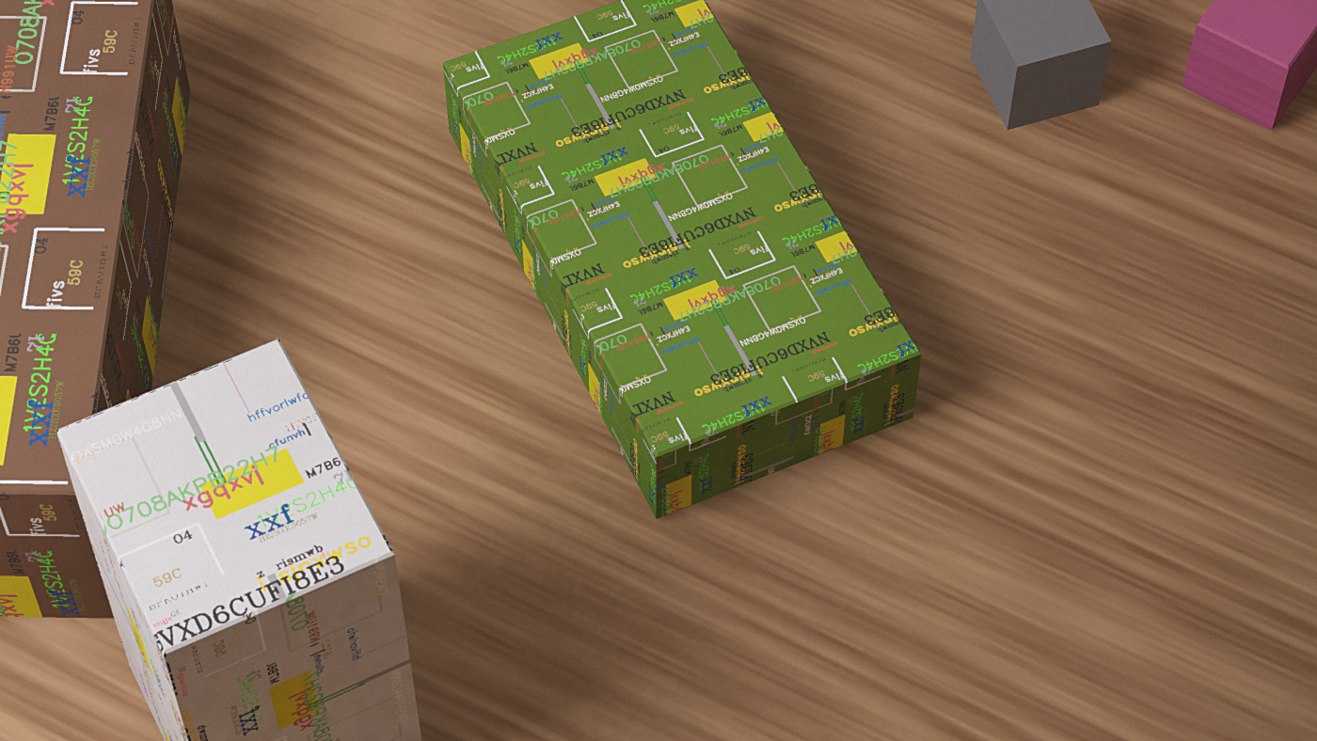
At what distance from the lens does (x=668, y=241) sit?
94.4cm

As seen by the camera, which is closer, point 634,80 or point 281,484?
point 281,484

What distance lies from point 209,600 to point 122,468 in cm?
4.7

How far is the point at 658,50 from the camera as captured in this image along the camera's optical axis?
987 millimetres

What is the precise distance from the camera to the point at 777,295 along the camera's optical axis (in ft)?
3.059

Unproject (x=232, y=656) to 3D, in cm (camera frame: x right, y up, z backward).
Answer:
(-11.0, -7.4, -77.3)

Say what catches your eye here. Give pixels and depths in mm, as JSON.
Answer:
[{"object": "block", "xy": [1039, 57], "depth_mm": 991}]

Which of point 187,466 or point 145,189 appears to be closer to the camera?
point 187,466

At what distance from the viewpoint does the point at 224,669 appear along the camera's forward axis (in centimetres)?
77.6

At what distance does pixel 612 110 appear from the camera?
0.973 m

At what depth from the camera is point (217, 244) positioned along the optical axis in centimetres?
99.0

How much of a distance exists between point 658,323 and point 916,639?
125 mm

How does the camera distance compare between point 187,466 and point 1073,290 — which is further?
point 1073,290

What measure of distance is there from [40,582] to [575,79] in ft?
0.784

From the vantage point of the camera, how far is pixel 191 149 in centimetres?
101.2

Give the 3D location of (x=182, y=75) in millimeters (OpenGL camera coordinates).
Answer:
(-160, 99, -1009)

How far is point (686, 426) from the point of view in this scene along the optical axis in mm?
906

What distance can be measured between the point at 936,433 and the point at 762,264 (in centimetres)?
7.8
